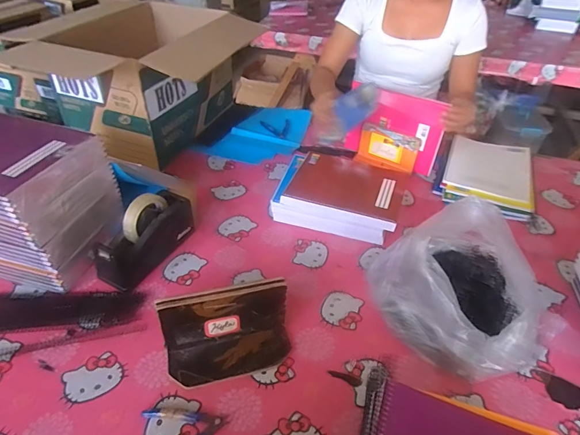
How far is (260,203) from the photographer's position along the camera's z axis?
98.8 centimetres

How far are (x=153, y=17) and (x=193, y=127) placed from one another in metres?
0.473

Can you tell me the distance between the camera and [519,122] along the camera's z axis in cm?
226.5

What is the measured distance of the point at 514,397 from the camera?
629mm

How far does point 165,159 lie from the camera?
1.100 m

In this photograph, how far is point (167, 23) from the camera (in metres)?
1.399

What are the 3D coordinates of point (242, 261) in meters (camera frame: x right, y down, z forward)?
(-0.100, 0.093, 0.837)

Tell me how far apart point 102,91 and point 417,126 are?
79.9cm

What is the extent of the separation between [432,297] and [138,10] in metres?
1.250

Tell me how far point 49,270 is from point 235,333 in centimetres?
35.4

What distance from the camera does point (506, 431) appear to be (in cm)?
47.0

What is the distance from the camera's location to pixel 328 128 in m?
0.965

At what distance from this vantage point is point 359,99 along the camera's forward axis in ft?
3.041

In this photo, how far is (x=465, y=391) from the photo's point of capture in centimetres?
62.8

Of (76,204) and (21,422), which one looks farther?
(76,204)

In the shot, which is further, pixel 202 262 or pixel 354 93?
pixel 354 93

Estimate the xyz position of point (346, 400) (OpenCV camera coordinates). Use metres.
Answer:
(0.087, 0.283, 0.613)

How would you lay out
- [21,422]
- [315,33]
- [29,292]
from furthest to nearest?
[315,33] > [29,292] > [21,422]

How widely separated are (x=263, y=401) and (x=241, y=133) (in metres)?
0.835

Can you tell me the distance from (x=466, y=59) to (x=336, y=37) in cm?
39.7

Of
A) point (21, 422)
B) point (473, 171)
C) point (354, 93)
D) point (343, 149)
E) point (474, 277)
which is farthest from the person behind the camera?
point (343, 149)

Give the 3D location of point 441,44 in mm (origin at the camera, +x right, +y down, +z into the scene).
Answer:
(444, -506, 1164)
